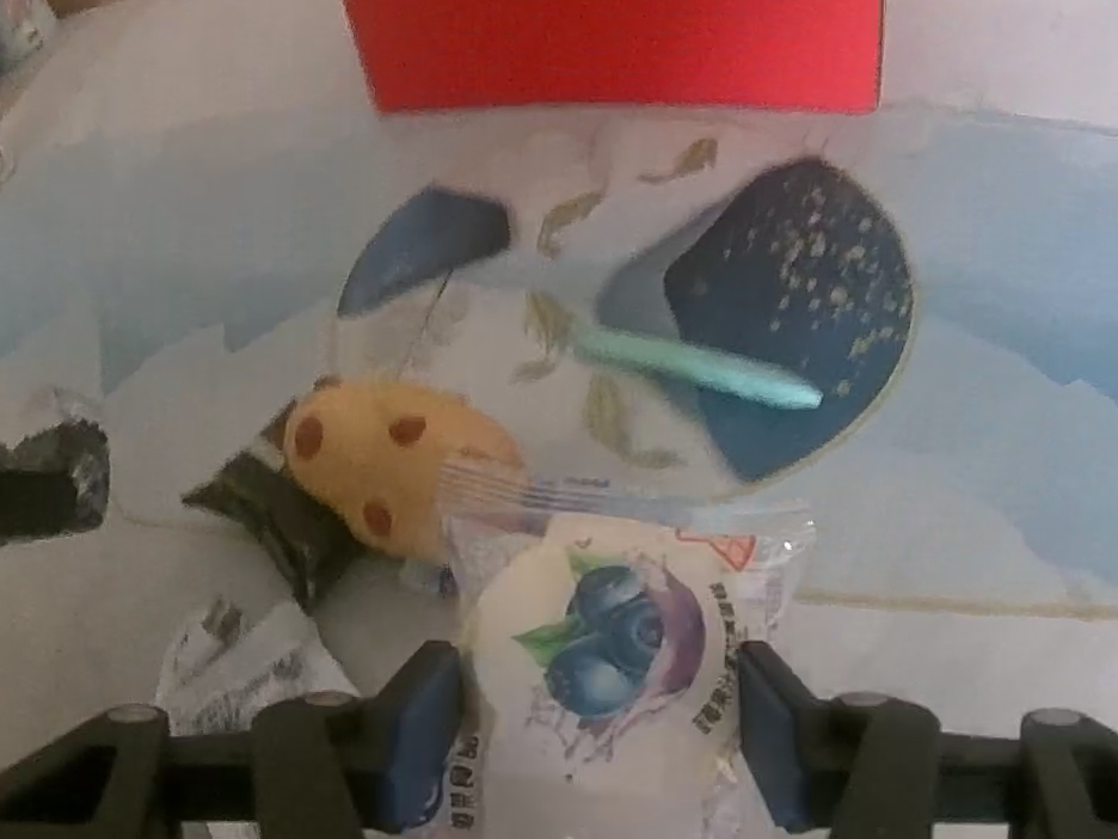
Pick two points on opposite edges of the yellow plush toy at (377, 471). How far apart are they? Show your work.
Actual size ~ 4.6 cm
Edge pixels: (341, 516), (443, 392)
Size in the image = sqrt((443 - 341)**2 + (516 - 392)**2) = 161 px
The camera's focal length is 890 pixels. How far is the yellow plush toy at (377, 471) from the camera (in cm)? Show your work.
Distance from the camera = focal length * actual size / size in the image = 890 * 4.6 / 161 = 25.4 cm
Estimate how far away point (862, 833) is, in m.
0.068
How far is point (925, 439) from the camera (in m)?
0.294
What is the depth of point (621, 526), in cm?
14.1
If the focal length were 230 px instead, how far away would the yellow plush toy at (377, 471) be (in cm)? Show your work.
Distance from the camera = focal length * actual size / size in the image = 230 * 4.6 / 161 = 6.6 cm
